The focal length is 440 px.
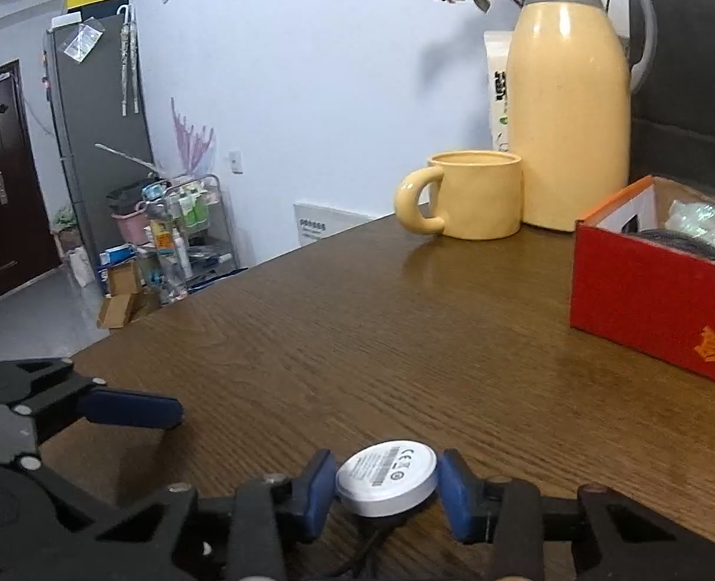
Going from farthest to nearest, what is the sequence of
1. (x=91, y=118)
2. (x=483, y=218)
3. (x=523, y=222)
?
(x=91, y=118) → (x=523, y=222) → (x=483, y=218)

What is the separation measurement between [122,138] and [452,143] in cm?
227.2

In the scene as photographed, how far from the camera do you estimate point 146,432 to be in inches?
8.55

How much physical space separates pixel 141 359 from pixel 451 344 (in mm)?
220

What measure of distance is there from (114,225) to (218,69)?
54.77 inches

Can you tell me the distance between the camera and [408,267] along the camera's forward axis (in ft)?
1.224

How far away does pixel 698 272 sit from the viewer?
17.7 cm

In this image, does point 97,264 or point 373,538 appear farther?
point 97,264

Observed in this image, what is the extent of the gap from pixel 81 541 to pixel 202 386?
200 millimetres

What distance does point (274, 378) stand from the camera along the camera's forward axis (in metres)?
0.248

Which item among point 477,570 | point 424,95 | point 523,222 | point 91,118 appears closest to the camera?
point 477,570

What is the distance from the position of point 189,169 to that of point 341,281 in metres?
1.889

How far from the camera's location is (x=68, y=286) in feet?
10.113

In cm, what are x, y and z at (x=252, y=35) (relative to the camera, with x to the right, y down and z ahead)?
(-33.8, -81.6, 119.3)

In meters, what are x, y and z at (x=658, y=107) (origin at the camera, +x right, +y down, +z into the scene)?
(0.351, -0.239, 0.404)

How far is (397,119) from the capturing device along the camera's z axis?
35.25 inches

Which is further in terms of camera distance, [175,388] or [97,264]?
[97,264]

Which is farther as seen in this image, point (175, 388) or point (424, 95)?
point (424, 95)

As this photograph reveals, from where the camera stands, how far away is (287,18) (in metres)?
1.039

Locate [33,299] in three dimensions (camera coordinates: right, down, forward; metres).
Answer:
(-2.816, -0.046, 3.047)

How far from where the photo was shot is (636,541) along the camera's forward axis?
0.205ft

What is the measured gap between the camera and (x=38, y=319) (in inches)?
102.28

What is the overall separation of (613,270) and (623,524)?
0.614 feet
